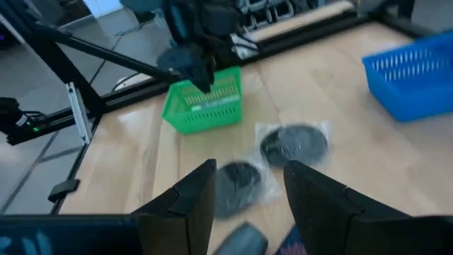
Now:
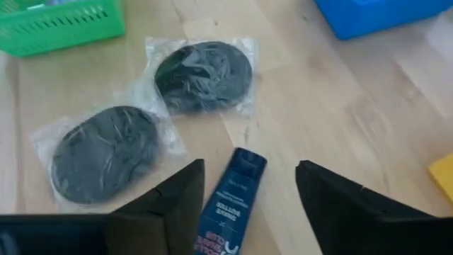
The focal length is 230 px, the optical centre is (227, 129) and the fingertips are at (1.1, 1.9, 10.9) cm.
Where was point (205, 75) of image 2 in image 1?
[293, 144]
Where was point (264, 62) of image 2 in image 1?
[336, 137]
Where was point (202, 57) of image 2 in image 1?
[292, 133]
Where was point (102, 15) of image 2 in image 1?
[233, 111]
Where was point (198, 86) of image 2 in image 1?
[288, 151]
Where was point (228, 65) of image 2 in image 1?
[309, 138]
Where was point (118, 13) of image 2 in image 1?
[241, 109]
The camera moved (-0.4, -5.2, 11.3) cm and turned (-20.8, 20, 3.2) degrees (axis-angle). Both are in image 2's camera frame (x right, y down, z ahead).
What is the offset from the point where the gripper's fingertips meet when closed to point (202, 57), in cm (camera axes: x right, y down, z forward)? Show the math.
In image 1: (292, 133)
Lens distortion: small, but the shift is too small to rely on once the turn is undone
Estimated depth ≈ 23.4 cm
Right of the camera = (x - centre x) * depth / focal length = (202 - 227) * 23.4 / 230 = -2.5 cm
Down from the camera = (y - centre y) * depth / focal length = (57 - 129) * 23.4 / 230 = -7.3 cm
Offset = (right, down, depth) - fingertips = (-2.5, -7.3, 23.4) - (1.1, 1.9, 10.9) = (-3.6, -9.2, 12.5) cm
Between the fingers? no
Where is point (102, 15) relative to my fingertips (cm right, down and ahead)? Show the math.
In image 1: (233, 111)
Lens distortion: small
With the camera's turn undone = (233, 111) rotated by (20.8, -20, -3.2) degrees = (141, 18)
Disparity in x = 141 - 102 = 39 px
Pixels from centre = 141 - 227 = -86 px
Depth = (focal length * move right - pixels from centre * move ahead) / disparity = (230 * (-0.4) - (-86) * 11.3) / 39 = (-92 - (-971.8)) / 39 = 879.8 / 39 = 22.6 cm
Right of the camera ≈ -12.4 cm
Down from the camera ≈ -11.3 cm
Offset = (right, down, depth) - fingertips = (-12.4, -11.3, 22.6) - (1.1, 1.9, 10.9) = (-13.5, -13.2, 11.7) cm
Between the fingers? no
